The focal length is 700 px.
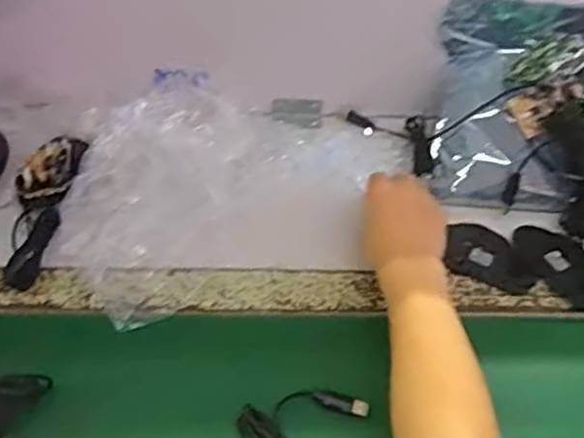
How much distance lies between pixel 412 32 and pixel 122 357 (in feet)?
1.65

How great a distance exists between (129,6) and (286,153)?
229mm

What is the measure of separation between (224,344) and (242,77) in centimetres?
34.7

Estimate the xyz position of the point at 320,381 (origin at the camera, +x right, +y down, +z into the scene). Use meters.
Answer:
(0.025, 0.140, 0.601)

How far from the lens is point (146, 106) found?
76.9 centimetres

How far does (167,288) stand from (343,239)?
7.46 inches

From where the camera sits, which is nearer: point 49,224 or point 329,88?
point 49,224

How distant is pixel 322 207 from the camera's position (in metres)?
0.75

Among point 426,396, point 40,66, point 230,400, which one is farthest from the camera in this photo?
point 40,66

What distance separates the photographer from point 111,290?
25.89 inches

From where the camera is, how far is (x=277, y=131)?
0.81m

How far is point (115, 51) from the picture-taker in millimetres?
761

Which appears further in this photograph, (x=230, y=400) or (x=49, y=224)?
(x=49, y=224)

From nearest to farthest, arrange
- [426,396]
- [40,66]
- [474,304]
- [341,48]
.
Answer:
[426,396] < [474,304] < [40,66] < [341,48]

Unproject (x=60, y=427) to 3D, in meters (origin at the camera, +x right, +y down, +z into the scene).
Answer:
(-0.185, 0.167, 0.555)

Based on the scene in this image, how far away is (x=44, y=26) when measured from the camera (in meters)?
0.70

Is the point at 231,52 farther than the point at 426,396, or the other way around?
the point at 231,52

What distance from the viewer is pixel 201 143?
76.8 centimetres

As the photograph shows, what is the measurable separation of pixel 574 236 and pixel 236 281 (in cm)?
35.8

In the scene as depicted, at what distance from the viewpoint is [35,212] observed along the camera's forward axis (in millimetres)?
696

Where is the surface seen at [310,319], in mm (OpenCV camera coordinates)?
(17, 94, 650)

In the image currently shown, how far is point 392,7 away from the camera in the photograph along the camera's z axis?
80.6cm

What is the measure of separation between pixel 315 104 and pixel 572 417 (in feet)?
1.47
